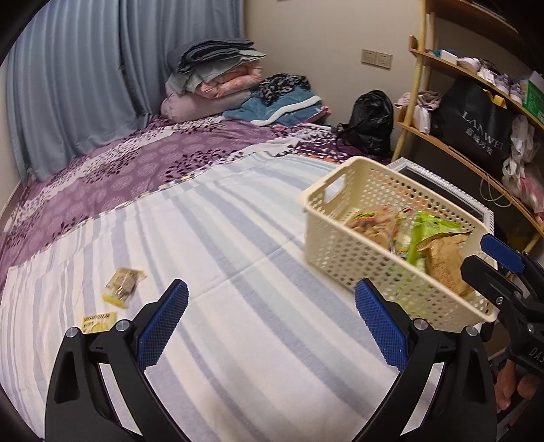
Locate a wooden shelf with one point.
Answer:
(457,156)

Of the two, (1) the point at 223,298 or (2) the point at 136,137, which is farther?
(2) the point at 136,137

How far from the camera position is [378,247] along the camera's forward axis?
0.183 m

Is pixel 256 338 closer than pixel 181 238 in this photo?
Yes

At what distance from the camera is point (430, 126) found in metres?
0.562

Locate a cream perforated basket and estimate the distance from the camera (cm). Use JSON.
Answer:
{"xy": [340, 248], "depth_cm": 22.9}

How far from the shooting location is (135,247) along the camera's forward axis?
325 mm

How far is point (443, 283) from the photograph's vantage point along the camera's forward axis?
167mm

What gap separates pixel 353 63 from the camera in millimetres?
838

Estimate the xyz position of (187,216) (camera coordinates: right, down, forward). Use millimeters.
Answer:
(-161, -13, 390)

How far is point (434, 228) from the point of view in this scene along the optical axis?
8.59 inches

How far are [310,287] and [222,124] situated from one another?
1037mm

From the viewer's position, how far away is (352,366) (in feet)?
0.600

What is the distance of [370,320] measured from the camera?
87 millimetres

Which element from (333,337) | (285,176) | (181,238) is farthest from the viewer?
(285,176)

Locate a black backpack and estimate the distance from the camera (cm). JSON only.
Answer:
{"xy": [371, 122], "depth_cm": 75.4}

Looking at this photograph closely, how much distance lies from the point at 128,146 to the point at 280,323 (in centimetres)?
118.2

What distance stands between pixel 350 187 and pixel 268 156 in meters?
0.466

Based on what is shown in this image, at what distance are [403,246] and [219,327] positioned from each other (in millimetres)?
292

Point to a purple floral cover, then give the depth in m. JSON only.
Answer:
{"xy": [136, 170], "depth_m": 0.703}

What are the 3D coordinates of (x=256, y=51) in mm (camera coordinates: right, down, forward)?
(-88, -1102, 1014)
